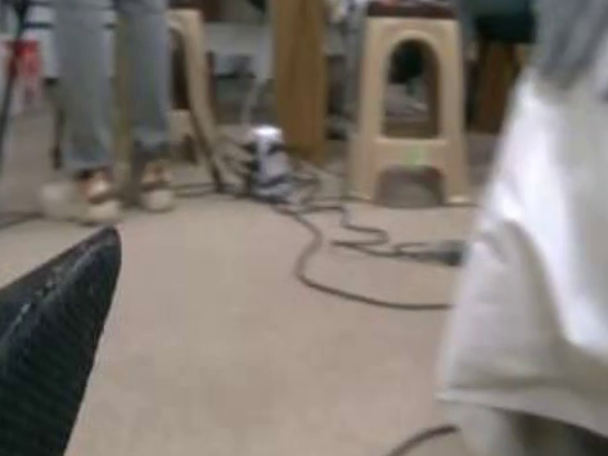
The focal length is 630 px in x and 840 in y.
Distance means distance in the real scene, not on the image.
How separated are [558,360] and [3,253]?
1293mm

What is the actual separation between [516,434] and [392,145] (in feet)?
4.193

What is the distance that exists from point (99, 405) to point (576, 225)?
2.247 ft

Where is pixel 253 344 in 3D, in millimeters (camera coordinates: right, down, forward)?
(-81, 144, 1044)

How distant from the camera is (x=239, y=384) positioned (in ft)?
3.053

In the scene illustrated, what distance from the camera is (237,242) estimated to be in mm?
1473

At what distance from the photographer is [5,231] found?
1.533 metres

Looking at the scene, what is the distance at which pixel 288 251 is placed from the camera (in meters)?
1.428

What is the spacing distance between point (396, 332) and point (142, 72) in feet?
2.959

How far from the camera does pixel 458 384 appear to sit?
0.472m

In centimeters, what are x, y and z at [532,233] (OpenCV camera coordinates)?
(15.8, 0.3, 42.7)

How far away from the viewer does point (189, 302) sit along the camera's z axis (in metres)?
1.183

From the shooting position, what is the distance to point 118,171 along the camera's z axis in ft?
5.471

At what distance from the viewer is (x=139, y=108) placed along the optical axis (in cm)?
165.5

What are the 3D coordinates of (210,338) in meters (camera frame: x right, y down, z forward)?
(-0.154, 0.138, 1.059)

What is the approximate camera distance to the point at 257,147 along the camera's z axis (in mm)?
1800
